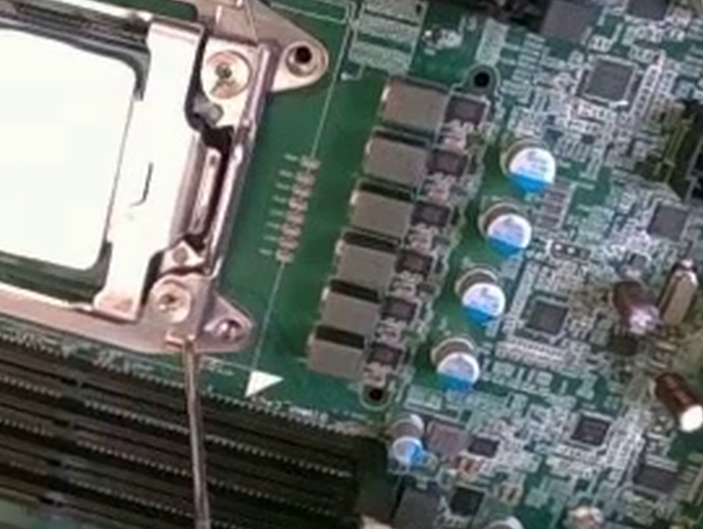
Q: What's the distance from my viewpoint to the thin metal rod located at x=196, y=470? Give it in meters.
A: I'd say 0.218 m.
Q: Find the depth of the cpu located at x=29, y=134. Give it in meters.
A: I'd estimate 0.189 m.
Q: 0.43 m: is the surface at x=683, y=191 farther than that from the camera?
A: No
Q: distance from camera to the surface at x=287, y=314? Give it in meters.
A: Approximately 0.209 m.
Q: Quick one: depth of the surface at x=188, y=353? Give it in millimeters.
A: 209 mm or so.
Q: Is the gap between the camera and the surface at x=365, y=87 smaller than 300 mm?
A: Yes
